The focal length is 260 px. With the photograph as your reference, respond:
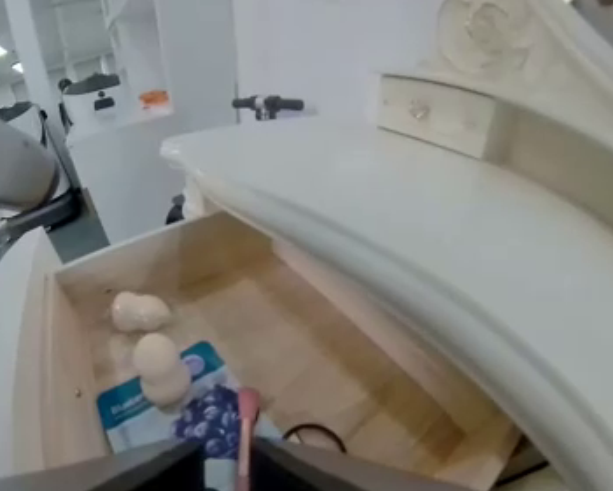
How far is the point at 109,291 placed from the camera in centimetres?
22.1

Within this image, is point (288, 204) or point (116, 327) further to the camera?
point (116, 327)

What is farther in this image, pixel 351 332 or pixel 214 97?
pixel 214 97

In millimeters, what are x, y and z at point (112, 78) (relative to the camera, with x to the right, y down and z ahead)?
(-1355, -1391, 1594)

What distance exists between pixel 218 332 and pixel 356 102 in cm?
58.1

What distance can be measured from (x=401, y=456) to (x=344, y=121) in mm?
480

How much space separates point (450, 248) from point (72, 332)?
0.29 m

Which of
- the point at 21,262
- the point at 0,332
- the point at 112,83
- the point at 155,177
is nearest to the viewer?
the point at 0,332

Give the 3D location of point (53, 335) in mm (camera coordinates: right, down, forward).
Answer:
(-178, 58, 125)

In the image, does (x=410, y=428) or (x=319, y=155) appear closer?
(x=410, y=428)

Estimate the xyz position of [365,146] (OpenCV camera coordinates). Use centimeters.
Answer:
(7.1, -11.6, 32.2)

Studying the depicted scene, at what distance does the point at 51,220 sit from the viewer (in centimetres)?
150.9

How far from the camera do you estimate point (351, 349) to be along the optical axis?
237 millimetres

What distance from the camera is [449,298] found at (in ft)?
0.35

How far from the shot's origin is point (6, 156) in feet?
0.15

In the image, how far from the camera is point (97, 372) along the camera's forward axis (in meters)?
0.17

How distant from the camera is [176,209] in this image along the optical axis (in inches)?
25.36

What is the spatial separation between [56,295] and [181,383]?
142mm

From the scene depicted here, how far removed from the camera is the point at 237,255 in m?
0.32

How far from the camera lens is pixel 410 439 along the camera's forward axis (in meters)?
0.17

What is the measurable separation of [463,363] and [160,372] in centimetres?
18.6

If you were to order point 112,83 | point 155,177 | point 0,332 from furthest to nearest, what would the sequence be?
point 112,83 > point 155,177 > point 0,332

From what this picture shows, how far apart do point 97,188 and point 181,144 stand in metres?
0.65
